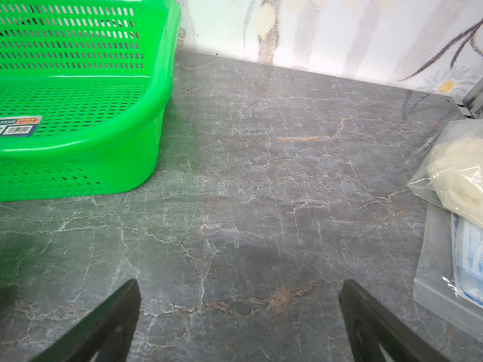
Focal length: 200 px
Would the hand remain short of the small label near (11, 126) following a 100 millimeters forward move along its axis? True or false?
True
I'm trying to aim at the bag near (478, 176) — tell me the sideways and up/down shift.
214 millimeters to the right; 7 millimeters up
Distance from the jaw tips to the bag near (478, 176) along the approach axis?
102 millimeters
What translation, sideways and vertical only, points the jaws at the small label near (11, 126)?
279 millimeters to the left; 28 millimeters up
